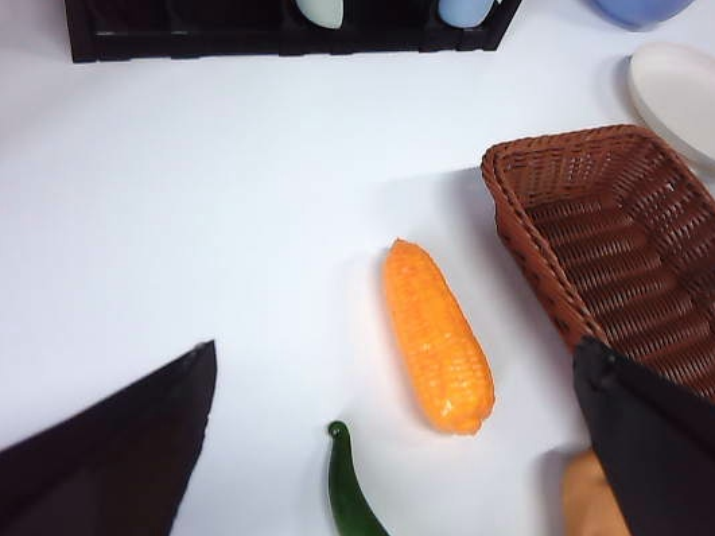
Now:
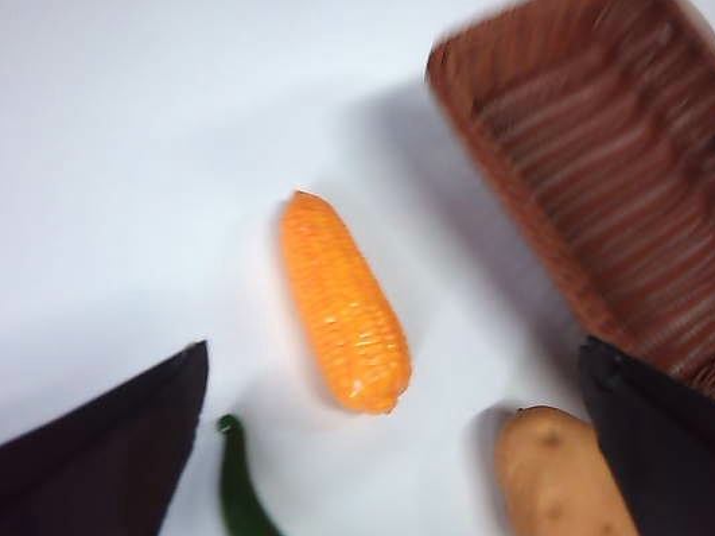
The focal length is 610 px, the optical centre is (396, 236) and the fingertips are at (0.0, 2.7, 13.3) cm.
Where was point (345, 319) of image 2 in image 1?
[439, 347]
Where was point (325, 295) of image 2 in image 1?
[422, 326]
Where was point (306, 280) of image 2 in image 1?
[406, 313]
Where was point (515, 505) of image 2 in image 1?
[567, 531]
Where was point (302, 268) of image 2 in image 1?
[403, 303]
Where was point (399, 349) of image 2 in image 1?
[484, 377]
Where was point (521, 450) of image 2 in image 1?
[576, 485]
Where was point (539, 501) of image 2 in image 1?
[584, 530]
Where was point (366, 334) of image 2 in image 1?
[457, 361]
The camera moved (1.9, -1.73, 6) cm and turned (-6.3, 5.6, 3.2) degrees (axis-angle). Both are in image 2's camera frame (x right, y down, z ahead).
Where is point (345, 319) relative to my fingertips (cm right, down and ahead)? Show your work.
Match in image 1: (439, 347)
Lens distortion: small
Without the rotation = (439, 347) rotated by (6.3, -5.6, -3.2) degrees = (383, 278)
Disparity in y = 278 − 319 = -41 px
Pixels from centre = 278 − 236 = 42 px
Depth = (focal length × move down − pixels from centre × move ahead) ÷ disparity = (610 × (-1.73) − 42 × 6) ÷ (-41) = (-1055.3 − 252) ÷ (-41) = -1307.3 ÷ (-41) = 31.9 cm
Right of the camera = (x − centre x) × depth ÷ focal length = (345 − 396) × 31.9 ÷ 610 = -2.7 cm
Down from the camera = (y − centre y) × depth ÷ focal length = (319 − 236) × 31.9 ÷ 610 = 4.3 cm
Offset = (right, down, depth) − fingertips = (-2.7, 4.3, 31.9) − (0.0, 2.7, 13.3) = (-2.7, 1.6, 18.6) cm
Between the fingers? no
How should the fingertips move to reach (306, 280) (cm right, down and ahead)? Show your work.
Match in image 1: (406, 313)
Lens distortion: small
Without the rotation = (406, 313) rotated by (6.3, -5.6, -3.2) degrees = (349, 247)
Disparity in x = 349 − 306 = 43 px
Pixels from centre = 349 − 396 = -47 px
Depth = (focal length × move right − pixels from centre × move ahead) ÷ disparity = (610 × 1.9 − (-47) × 6) ÷ 43 = (1159 − (-282)) ÷ 43 = 1441 ÷ 43 = 33.5 cm
Right of the camera = (x − centre x) × depth ÷ focal length = (306 − 396) × 33.5 ÷ 610 = -4.9 cm
Down from the camera = (y − centre y) × depth ÷ focal length = (280 − 236) × 33.5 ÷ 610 = 2.4 cm
Offset = (right, down, depth) − fingertips = (-4.9, 2.4, 33.5) − (0.0, 2.7, 13.3) = (-4.9, -0.3, 20.2) cm
Between the fingers? no
